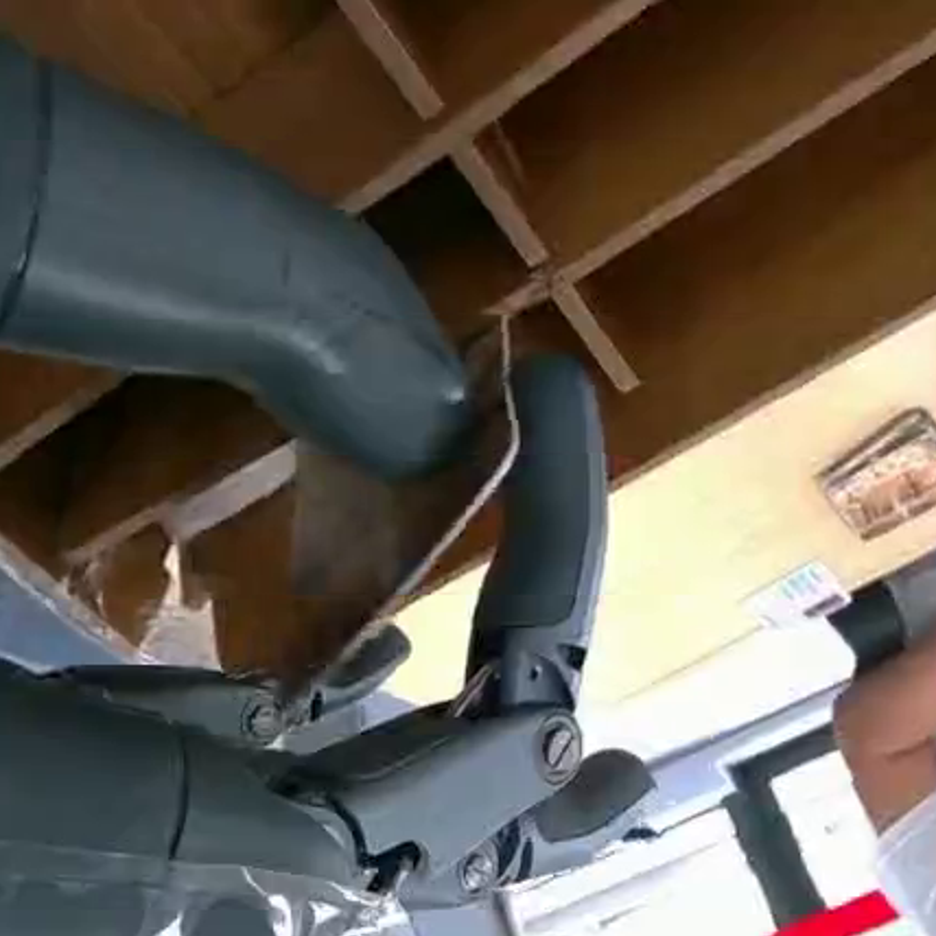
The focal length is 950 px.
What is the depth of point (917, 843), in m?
0.900
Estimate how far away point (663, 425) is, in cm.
17.5
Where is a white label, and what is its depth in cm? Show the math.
Location: (808, 595)
Endpoints: (761, 622), (836, 577)
Apparent size = √((836 − 761)² + (622 − 577)²) = 87 px
True size ≈ 5.4 cm
Distance = focal length × true size ÷ apparent size = 950 × 5.4 ÷ 87 = 59.0 cm
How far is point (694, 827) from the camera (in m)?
3.753
